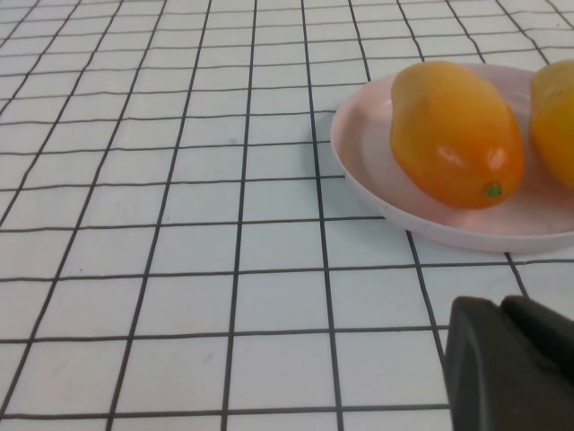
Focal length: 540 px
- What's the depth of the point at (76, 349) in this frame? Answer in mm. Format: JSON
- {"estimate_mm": 262}
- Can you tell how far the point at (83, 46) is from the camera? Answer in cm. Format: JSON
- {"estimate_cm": 51.7}
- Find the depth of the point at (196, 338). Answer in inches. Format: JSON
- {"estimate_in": 10.4}
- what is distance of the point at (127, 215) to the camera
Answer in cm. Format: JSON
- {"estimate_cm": 33.3}
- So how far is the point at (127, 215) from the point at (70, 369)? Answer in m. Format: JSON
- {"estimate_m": 0.108}
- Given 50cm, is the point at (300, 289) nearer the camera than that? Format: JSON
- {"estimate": true}
